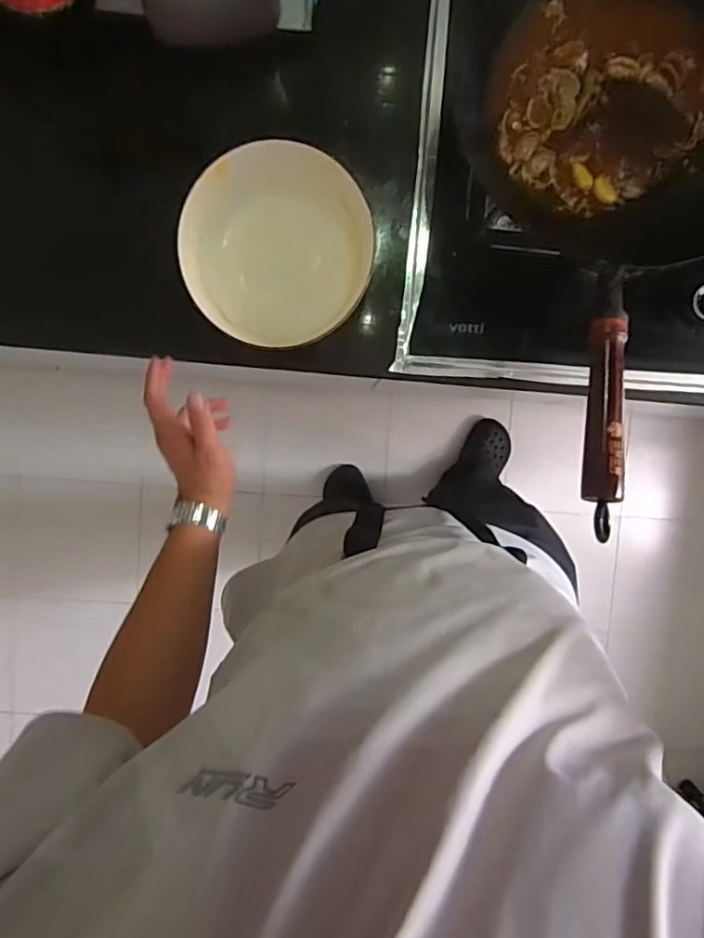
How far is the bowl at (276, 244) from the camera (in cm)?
62.3
